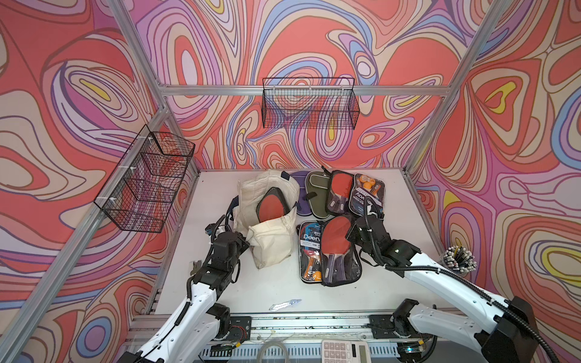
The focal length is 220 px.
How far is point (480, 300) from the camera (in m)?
0.44
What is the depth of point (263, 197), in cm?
103.0
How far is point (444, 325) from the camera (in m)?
0.54
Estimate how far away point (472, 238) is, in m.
0.82
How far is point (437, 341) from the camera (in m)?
0.72
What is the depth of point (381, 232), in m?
0.59
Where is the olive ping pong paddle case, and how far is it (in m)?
(318, 185), 1.103 m
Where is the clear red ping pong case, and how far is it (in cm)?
(340, 189), 108.5 cm
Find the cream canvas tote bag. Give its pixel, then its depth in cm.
(270, 241), 81.6 cm
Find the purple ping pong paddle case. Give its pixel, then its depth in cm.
(305, 210), 104.3 cm
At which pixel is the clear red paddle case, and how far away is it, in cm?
(273, 205), 99.3 cm
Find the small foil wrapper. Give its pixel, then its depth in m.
(280, 305), 0.795 m
